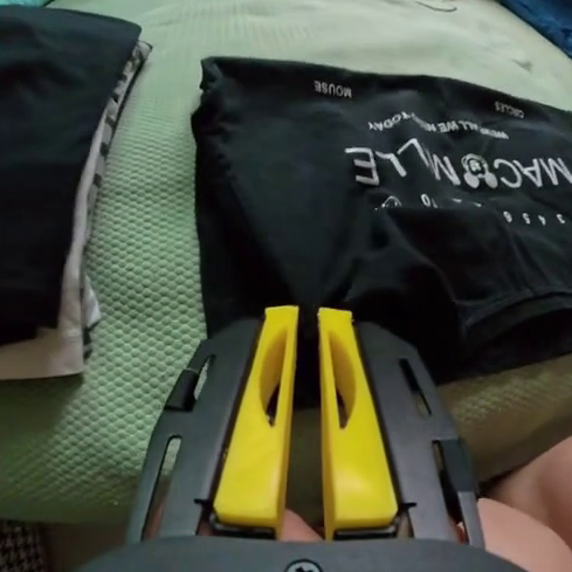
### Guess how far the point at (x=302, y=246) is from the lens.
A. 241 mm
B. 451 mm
A.

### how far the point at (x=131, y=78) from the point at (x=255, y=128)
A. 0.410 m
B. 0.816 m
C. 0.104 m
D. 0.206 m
D.

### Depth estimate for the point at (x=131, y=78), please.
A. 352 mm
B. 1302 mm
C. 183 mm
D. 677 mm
A.

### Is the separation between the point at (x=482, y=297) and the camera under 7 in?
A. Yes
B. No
B.

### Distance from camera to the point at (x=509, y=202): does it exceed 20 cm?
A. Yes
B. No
A.

